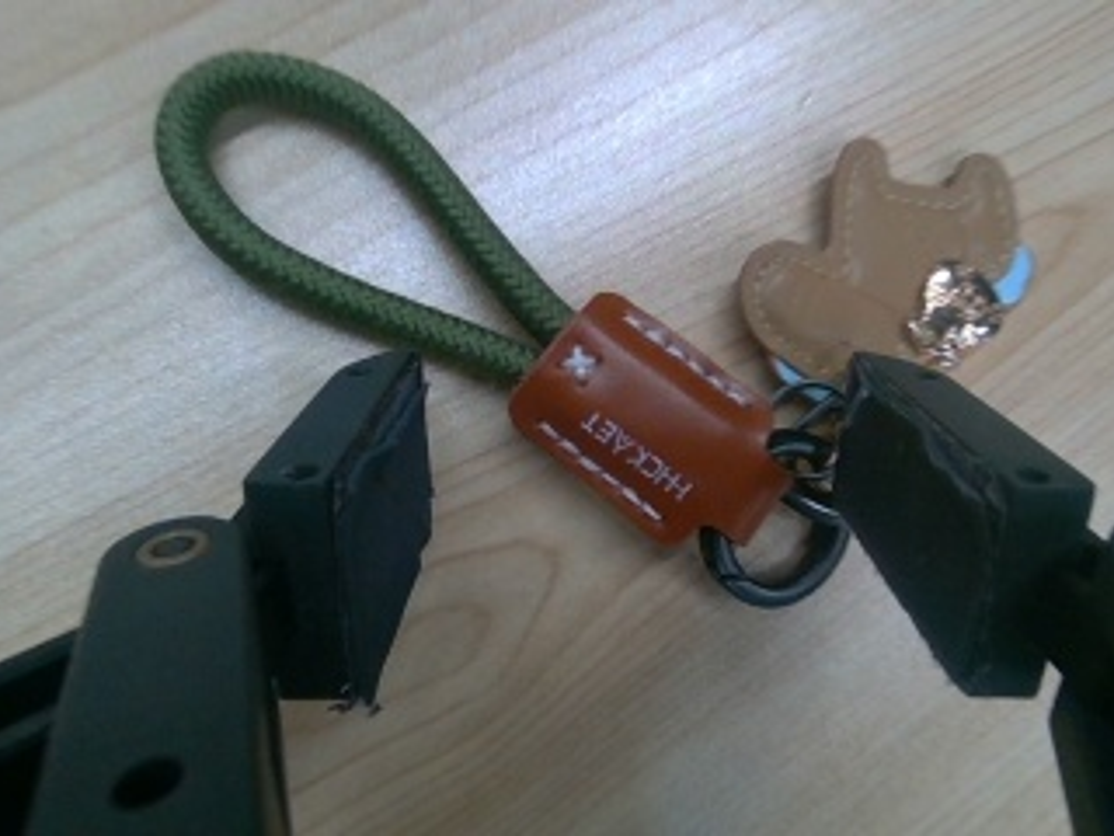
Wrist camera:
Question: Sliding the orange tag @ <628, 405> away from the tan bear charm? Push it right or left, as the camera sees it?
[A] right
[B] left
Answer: B

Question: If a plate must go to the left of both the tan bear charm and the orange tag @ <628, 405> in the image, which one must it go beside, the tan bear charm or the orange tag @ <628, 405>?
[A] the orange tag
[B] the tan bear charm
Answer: A

